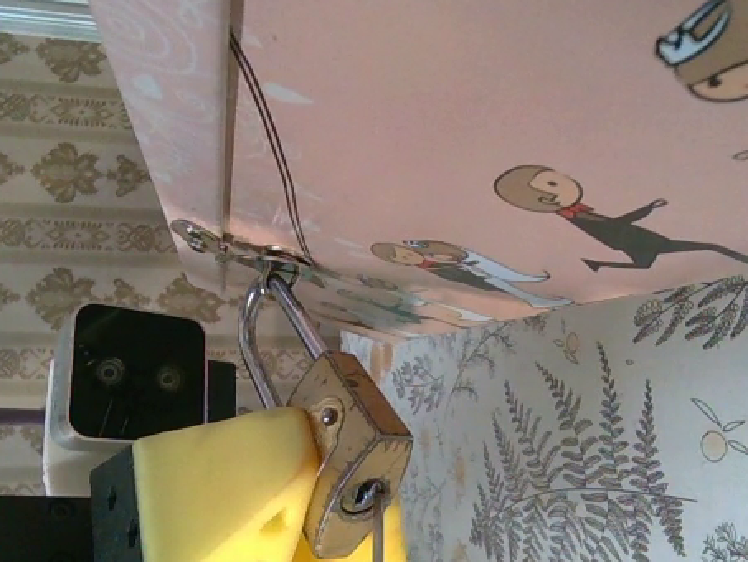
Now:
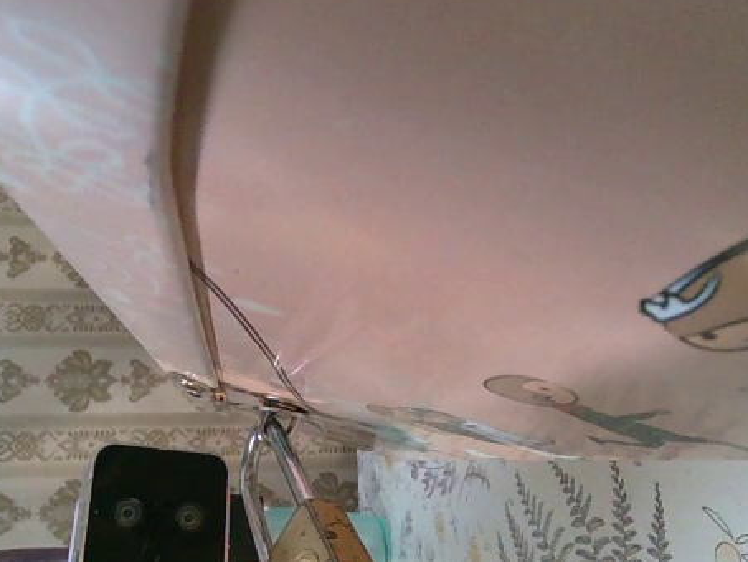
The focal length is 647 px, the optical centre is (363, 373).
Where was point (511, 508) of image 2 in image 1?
[498, 417]
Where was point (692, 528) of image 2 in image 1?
[680, 420]
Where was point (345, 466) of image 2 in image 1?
hidden
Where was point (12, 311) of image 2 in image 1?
out of view
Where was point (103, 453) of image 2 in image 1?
moved
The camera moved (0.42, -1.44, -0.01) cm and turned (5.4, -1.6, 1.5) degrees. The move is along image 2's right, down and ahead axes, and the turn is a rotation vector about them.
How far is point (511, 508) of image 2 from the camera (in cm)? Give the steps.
Same point in image 1: (498, 417)
Lens distortion: small
Without the rotation = (498, 417) rotated by (-5.4, 1.6, -1.5) degrees = (520, 475)
Parallax in y = 475 - 508 = -33 px
Pixels from centre = 475 - 373 = 102 px
Depth = (focal length * move down - pixels from centre * move ahead) / parallax = (647 * (-1.44) - 102 * (-0.01)) / (-33) = (-931.68 - (-1.02)) / (-33) = -930.66 / (-33) = 28.2 cm
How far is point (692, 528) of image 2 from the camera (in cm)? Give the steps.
Same point in image 1: (680, 420)
Lens distortion: small
Without the rotation = (680, 420) rotated by (-5.4, 1.6, -1.5) degrees = (708, 474)
Parallax in y = 474 - 528 = -54 px
Pixels from centre = 474 - 373 = 101 px
Depth = (focal length * move down - pixels from centre * move ahead) / parallax = (647 * (-1.44) - 101 * (-0.01)) / (-54) = (-931.68 - (-1.01)) / (-54) = -930.67 / (-54) = 17.2 cm
